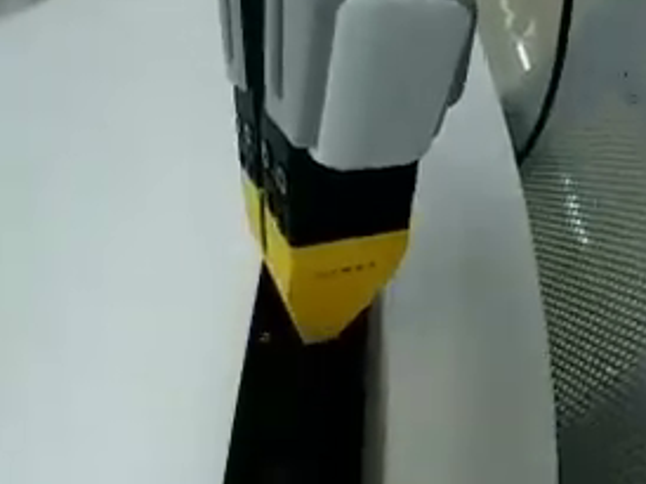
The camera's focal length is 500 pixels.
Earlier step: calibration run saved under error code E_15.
**Question:** How long would a straight line from the point at [279, 463] to the spot at pixel [477, 386] be? A rough figure will do.
**Answer:** They're about 71 mm apart.

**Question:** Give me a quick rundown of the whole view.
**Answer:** A grey, black and yellow tool reaches down from the top over a smooth white surface. A dark strip runs from under its tip to the bottom edge. On the right, past the curved white edge, there's a grey textured area with a black cable near the top.

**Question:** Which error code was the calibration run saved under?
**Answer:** It was saved under error code E_15.

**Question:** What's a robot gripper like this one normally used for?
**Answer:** Grasping and moving objects

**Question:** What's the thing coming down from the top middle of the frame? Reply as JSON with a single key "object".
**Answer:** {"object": "gripper"}

